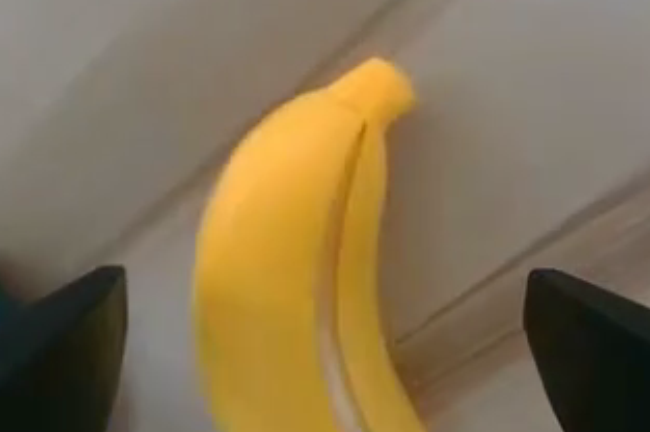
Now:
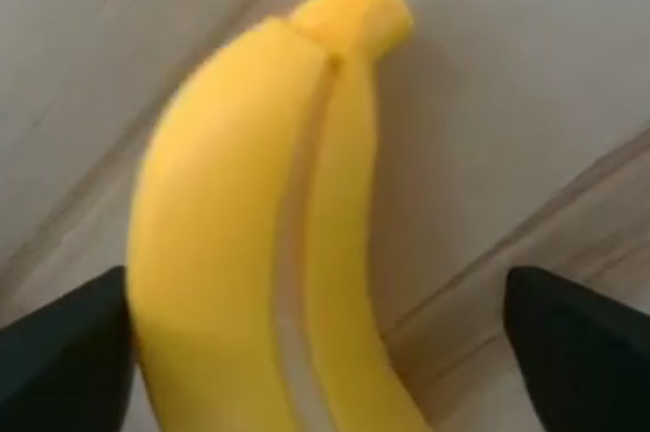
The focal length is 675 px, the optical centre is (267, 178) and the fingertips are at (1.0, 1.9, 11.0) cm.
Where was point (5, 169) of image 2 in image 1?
[90, 190]
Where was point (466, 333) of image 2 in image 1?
[454, 349]
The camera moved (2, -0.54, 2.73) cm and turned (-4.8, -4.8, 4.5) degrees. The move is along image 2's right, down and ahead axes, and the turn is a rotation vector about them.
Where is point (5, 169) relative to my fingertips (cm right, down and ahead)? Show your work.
Match in image 1: (90, 190)
Lens distortion: small
Corrected for the turn = (90, 190) rotated by (4.8, 4.8, -4.5) degrees = (148, 145)
Disparity in x = 148 - 5 = 143 px
Pixels from centre = 148 - 267 = -119 px
Depth = (focal length * move right - pixels from centre * move ahead) / disparity = (675 * 2 - (-119) * 2.73) / 143 = (1350 - (-324.87)) / 143 = 1674.87 / 143 = 11.7 cm
Right of the camera = (x - centre x) * depth / focal length = (5 - 267) * 11.7 / 675 = -4.5 cm
Down from the camera = (y - centre y) * depth / focal length = (169 - 178) * 11.7 / 675 = -0.2 cm
Offset = (right, down, depth) - fingertips = (-4.5, -0.2, 11.7) - (1.0, 1.9, 11.0) = (-5.5, -2.1, 0.7) cm
Between the fingers? no
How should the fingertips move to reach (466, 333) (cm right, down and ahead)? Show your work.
Match in image 1: (454, 349)
Lens distortion: small
Corrected for the turn = (454, 349) rotated by (4.8, 4.8, -4.5) degrees = (524, 276)
Disparity in x = 524 - 466 = 58 px
Pixels from centre = 524 - 267 = 257 px
Depth = (focal length * move right - pixels from centre * move ahead) / disparity = (675 * 2 - 257 * 2.73) / 58 = (1350 - 701.61) / 58 = 648.39 / 58 = 11.2 cm
Right of the camera = (x - centre x) * depth / focal length = (466 - 267) * 11.2 / 675 = 3.3 cm
Down from the camera = (y - centre y) * depth / focal length = (333 - 178) * 11.2 / 675 = 2.6 cm
Offset = (right, down, depth) - fingertips = (3.3, 2.6, 11.2) - (1.0, 1.9, 11.0) = (2.3, 0.7, 0.2) cm
Between the fingers? maybe
